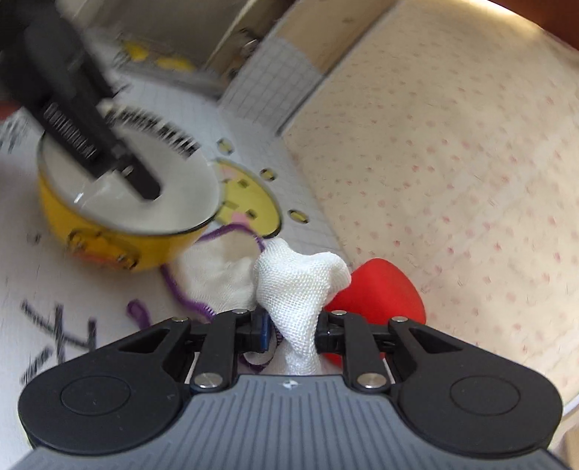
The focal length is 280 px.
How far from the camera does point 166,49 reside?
446 millimetres

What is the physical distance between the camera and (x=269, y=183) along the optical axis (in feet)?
1.199

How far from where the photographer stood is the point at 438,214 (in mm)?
283

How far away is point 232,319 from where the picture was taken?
9.3cm

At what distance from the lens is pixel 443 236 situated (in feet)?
0.903

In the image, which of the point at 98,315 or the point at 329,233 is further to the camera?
the point at 329,233

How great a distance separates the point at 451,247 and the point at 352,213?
15.2 cm

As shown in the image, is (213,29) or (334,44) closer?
(334,44)

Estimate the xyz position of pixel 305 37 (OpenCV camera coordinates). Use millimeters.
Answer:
(26, -332, 381)

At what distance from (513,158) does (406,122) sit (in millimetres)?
152

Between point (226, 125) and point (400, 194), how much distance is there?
0.276 meters

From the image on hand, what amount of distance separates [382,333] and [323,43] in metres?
0.482

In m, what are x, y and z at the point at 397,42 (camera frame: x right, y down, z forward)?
(0.171, -0.305, 0.339)

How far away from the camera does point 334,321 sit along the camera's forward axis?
3.95 inches

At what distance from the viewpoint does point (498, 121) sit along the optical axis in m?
0.229

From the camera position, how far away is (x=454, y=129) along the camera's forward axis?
0.271 meters

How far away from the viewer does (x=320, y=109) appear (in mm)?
454

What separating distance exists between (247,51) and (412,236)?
1.336 ft

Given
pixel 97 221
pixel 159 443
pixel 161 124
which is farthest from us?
pixel 161 124

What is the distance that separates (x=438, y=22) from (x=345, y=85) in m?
0.203

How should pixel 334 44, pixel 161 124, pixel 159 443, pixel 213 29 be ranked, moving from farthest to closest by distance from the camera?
1. pixel 213 29
2. pixel 334 44
3. pixel 161 124
4. pixel 159 443

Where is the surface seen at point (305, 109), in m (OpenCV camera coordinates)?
(0.030, -0.235, 0.484)

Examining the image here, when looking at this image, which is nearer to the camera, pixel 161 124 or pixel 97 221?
pixel 97 221
